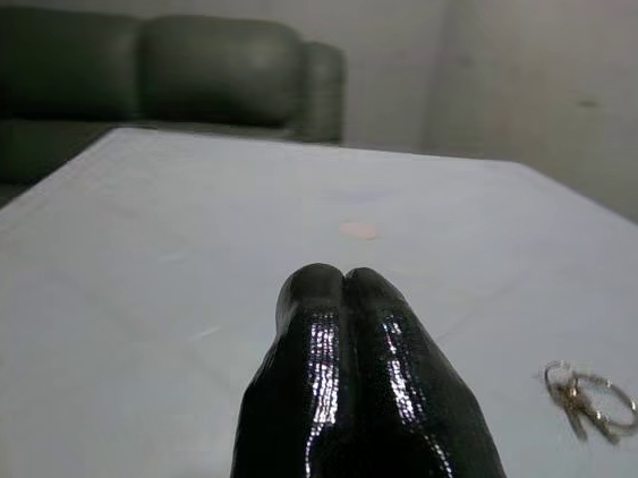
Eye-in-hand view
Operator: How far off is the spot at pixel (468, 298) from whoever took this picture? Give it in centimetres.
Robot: 39.2 centimetres.
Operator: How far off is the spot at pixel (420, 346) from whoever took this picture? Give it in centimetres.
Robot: 6.9 centimetres.
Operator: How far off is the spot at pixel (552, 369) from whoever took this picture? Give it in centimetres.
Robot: 31.0 centimetres.
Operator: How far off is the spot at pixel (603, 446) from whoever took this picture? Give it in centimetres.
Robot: 25.4 centimetres.
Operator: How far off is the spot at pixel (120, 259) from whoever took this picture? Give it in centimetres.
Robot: 38.8 centimetres.
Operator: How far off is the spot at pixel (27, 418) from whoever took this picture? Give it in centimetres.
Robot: 22.9 centimetres.
